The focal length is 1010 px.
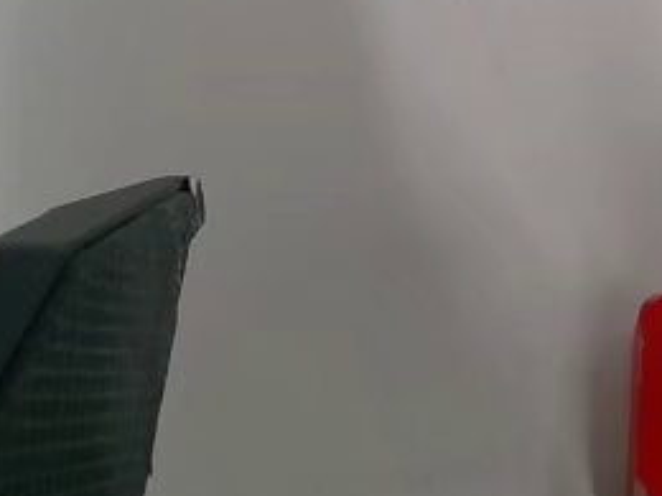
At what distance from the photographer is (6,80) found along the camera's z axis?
0.169m

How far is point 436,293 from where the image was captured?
0.137 metres

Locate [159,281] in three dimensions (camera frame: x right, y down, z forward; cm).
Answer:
(-1.5, 0.3, 9.7)

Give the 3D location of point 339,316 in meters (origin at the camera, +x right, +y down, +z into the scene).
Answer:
(0.002, 0.009, 0.137)

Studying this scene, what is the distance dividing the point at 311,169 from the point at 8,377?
86mm

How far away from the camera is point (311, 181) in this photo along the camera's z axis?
150 mm

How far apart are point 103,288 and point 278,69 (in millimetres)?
84

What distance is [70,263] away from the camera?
79mm

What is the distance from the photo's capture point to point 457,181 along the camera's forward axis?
0.145m

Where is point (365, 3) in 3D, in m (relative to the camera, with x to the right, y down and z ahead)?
(0.006, -0.040, 0.165)

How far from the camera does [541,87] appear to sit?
0.492 ft

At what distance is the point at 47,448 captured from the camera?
0.074 metres

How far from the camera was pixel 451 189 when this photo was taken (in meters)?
0.145

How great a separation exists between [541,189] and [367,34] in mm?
41

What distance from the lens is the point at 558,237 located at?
13.7cm

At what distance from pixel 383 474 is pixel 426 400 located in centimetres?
1.0

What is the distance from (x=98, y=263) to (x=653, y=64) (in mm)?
97
